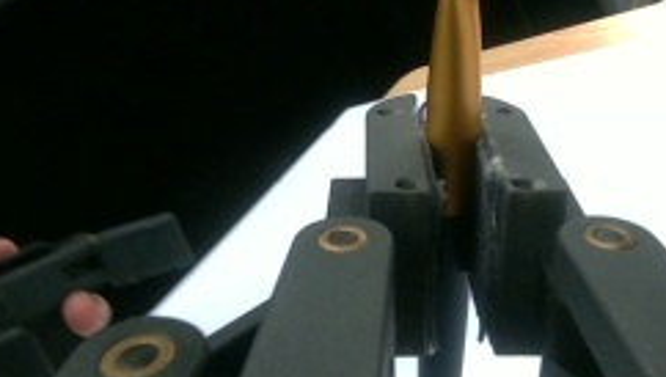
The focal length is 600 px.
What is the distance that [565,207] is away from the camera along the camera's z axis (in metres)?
0.078

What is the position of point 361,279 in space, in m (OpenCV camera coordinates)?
(0.003, 0.010, 0.068)

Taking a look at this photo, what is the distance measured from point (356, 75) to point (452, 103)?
1482mm

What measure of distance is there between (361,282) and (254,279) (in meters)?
0.408

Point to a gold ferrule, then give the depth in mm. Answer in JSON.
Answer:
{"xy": [452, 70], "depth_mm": 95}

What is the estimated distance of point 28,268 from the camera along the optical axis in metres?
0.264

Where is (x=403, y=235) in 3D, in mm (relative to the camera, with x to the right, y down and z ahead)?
(10, 6, 83)

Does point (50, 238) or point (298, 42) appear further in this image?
point (298, 42)

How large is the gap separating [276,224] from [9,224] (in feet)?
2.512

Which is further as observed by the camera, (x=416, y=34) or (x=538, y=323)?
(x=416, y=34)

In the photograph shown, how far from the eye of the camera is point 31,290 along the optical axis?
0.260 meters

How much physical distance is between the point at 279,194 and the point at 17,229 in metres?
0.726

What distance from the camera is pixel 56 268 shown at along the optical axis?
265mm

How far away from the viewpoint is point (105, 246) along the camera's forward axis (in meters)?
0.273

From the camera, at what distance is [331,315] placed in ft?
0.204

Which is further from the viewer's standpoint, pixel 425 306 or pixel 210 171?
pixel 210 171

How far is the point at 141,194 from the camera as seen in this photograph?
3.992 ft

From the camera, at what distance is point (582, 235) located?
0.072m
